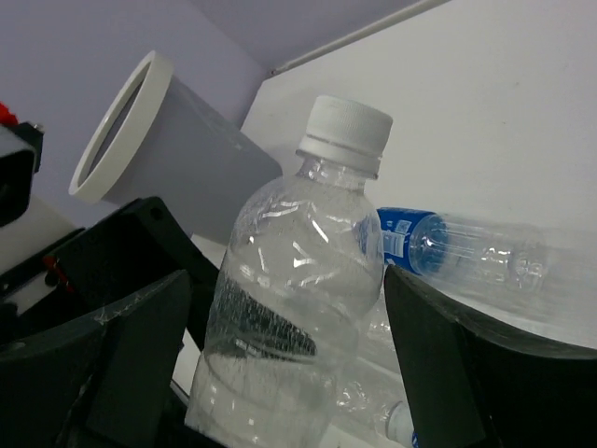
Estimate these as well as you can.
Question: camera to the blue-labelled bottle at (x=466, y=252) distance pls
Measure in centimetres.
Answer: roughly 35.8 centimeters

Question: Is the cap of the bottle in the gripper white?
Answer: Yes, the cap of that bottle is white.

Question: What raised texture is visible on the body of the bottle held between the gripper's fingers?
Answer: Moulded ridges and contours

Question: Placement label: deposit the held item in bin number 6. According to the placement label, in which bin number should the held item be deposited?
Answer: Bin number 6

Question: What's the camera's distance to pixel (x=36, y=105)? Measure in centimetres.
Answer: roughly 67.3 centimeters

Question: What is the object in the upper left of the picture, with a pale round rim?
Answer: A grey cylindrical container

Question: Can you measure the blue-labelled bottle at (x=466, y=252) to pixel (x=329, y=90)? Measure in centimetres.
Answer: roughly 44.9 centimeters

